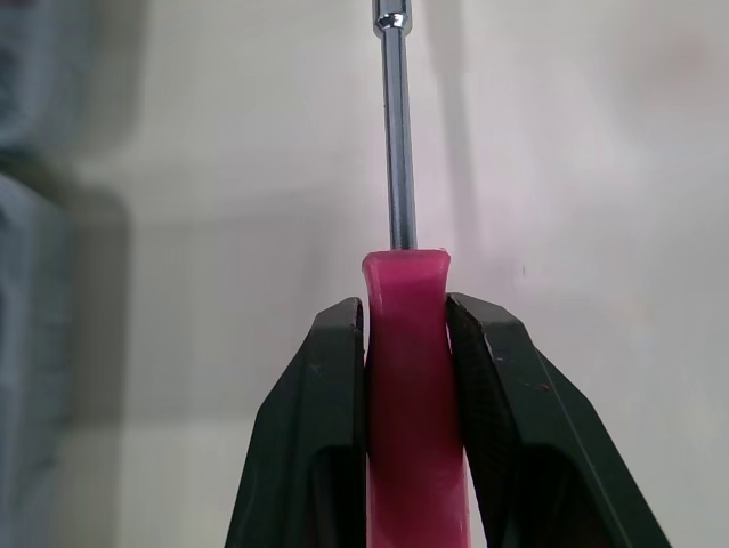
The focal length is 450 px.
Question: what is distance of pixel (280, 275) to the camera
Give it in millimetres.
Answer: About 127 mm

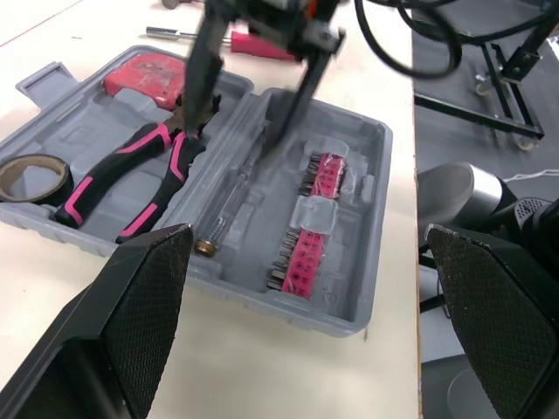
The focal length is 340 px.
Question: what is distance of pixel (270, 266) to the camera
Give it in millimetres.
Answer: About 205 mm

